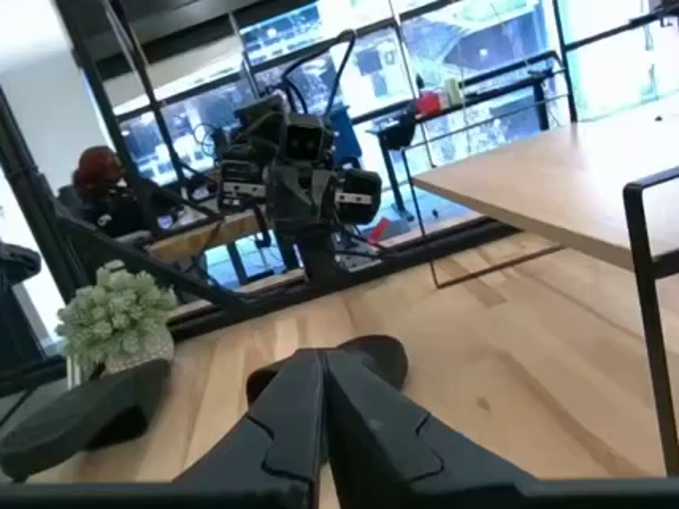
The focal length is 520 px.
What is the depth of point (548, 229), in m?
0.337
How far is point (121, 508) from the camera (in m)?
0.035
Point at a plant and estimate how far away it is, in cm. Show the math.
Pixel: (118, 309)
Edge pixels: (74, 358), (153, 278)
Size in the image = √((153 - 74)² + (358 - 278)²) = 112 px
Physical size ≈ 14.0 cm
Depth = focal length · physical size / size in the image = 520 · 14.0 / 112 = 65.0 cm
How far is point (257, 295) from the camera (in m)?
0.807
